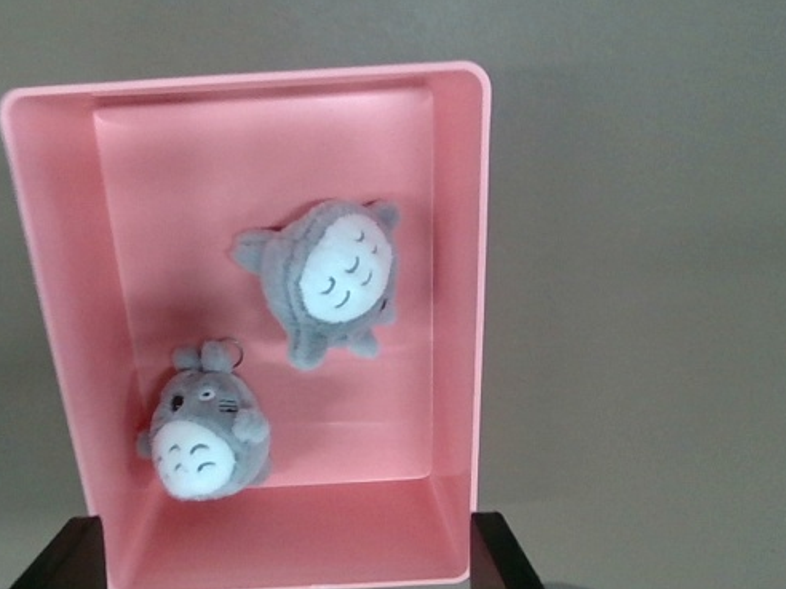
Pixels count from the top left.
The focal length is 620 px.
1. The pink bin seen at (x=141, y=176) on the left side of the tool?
yes
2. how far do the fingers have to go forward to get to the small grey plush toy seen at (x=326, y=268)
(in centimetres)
Approx. 19.9 centimetres.
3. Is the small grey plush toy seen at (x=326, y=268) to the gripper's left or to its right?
Easy: right.
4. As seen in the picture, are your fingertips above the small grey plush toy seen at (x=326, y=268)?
No.
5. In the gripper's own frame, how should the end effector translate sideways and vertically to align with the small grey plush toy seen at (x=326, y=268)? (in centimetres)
The gripper should go 1.2 centimetres to the right and 5.5 centimetres up.
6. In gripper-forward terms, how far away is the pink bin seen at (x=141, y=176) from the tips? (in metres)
0.261 metres ahead.
